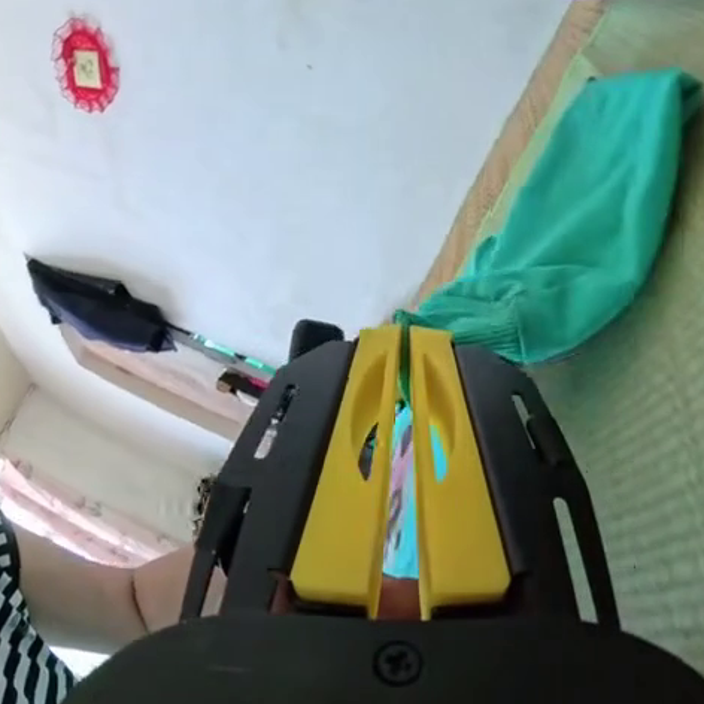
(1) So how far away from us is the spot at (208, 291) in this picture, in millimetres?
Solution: 1621
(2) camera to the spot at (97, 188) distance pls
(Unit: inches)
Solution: 54.4
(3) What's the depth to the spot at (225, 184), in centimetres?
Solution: 118.2
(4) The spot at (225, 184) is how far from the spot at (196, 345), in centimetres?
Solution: 96.6
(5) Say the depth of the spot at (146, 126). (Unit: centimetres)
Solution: 110.4
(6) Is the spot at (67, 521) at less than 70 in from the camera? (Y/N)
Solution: N
